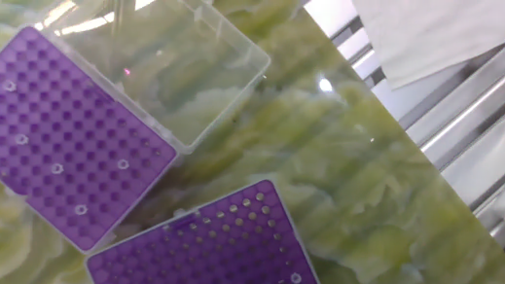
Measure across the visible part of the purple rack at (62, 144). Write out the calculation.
Real size: about 7.9 cm
Opposite edges: (12, 190), (100, 88)
Apparent size = sqrt((100 - 12)^2 + (190 - 88)^2) = 135 px
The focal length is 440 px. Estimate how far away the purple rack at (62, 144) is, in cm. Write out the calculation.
Distance = focal length * real size / apparent size = 440 * 7.9 / 135 = 25.7 cm
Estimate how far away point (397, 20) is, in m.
0.327
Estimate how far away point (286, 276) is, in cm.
26.6
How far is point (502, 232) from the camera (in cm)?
32.4
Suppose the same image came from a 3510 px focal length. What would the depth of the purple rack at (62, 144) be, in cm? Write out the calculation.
Distance = focal length * real size / apparent size = 3510 * 7.9 / 135 = 205.4 cm
